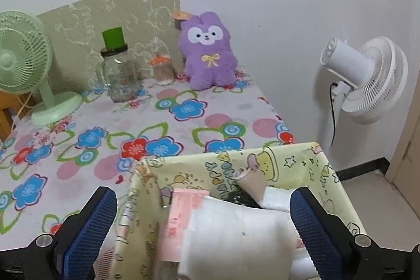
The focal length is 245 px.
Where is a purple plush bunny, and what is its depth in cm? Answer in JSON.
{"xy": [207, 51], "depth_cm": 59.2}
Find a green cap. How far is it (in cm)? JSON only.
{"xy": [113, 39], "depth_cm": 53.7}
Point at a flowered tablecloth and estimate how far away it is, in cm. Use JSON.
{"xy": [165, 126], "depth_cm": 49.3}
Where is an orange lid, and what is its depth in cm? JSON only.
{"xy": [158, 60], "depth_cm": 62.0}
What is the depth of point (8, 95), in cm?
64.4
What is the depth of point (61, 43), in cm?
63.7
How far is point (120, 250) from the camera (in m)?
0.164
